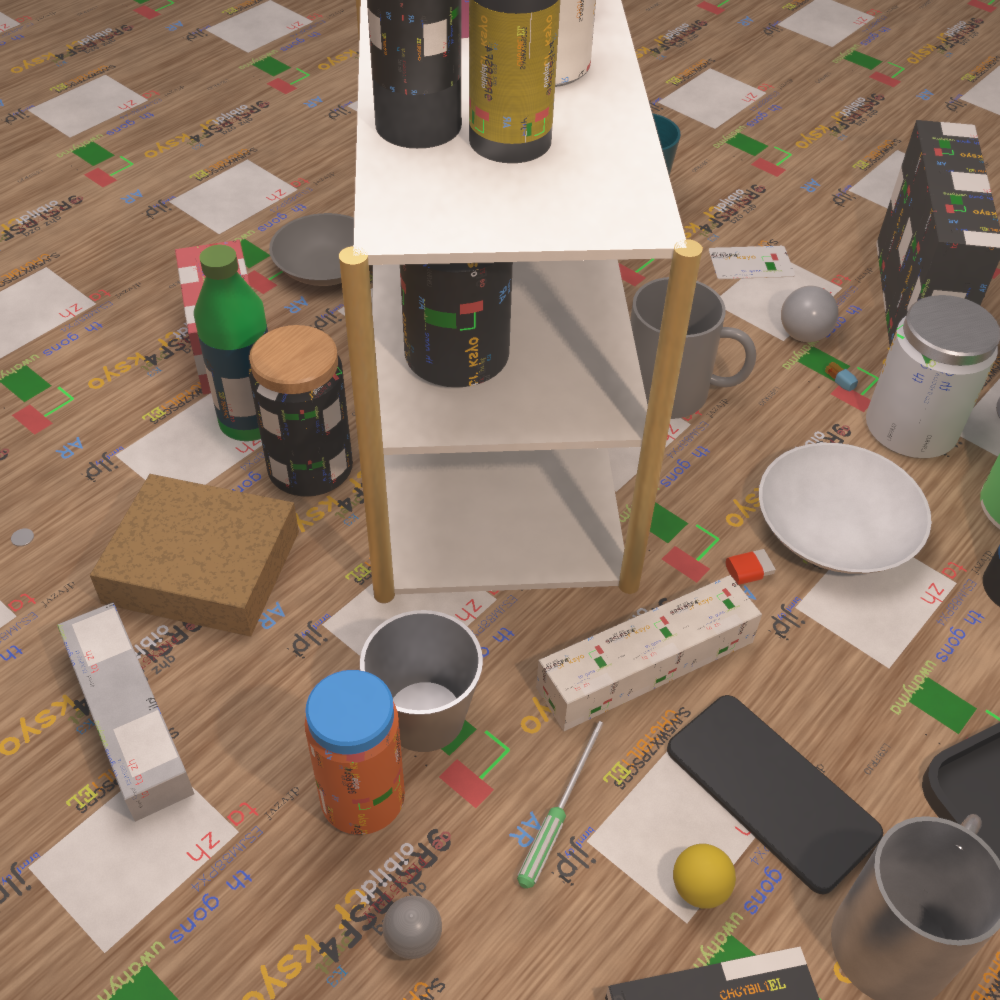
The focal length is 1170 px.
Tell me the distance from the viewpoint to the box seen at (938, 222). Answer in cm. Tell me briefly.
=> Measured from the camera, the box seen at (938, 222) is 108.0 centimetres away.
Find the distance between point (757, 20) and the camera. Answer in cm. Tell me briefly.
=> From where the picture was taken, point (757, 20) is about 164.2 centimetres away.
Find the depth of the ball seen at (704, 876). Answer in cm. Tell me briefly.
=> Relative to the camera, the ball seen at (704, 876) sits at a depth of 78.7 centimetres.
